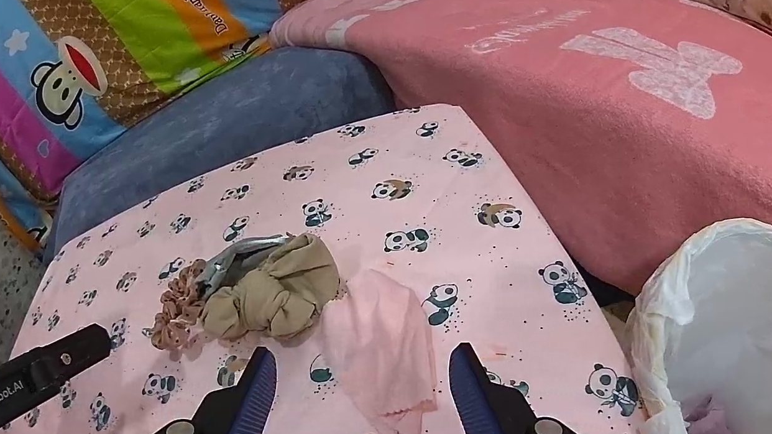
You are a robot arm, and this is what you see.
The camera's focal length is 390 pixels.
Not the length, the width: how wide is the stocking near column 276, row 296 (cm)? I'd estimate 5.5 centimeters.
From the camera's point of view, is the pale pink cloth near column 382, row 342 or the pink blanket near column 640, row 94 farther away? The pink blanket is the more distant one.
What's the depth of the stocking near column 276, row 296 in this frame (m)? About 0.245 meters from the camera.
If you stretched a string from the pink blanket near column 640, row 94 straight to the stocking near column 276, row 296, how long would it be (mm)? Close to 379 millimeters.
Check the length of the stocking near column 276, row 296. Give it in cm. around 9.2 centimeters
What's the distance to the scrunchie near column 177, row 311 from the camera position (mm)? Estimated at 265 millimeters.
